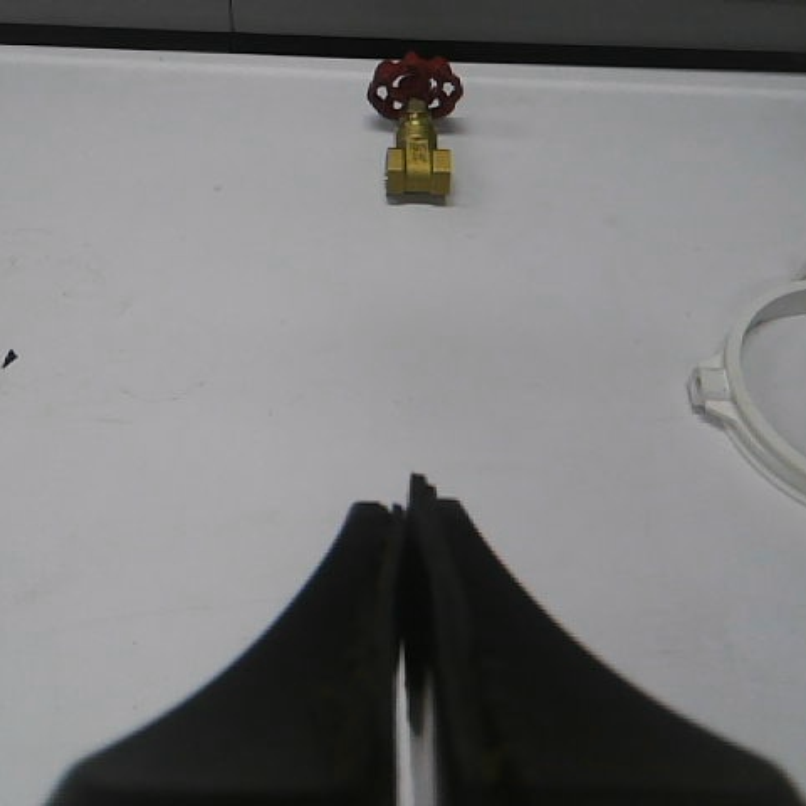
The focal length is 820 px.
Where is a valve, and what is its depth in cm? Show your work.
Location: (413, 91)
Opposite edges: (411, 193), (416, 55)
Span in the image = √((416 - 411)² + (193 - 55)²) = 138 px
Physical span ≈ 7.4 cm
Distance = focal length · physical span / span in the image = 820 · 7.4 / 138 = 44.0 cm
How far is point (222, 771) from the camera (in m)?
0.06
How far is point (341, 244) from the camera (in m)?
0.43
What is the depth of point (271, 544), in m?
0.33
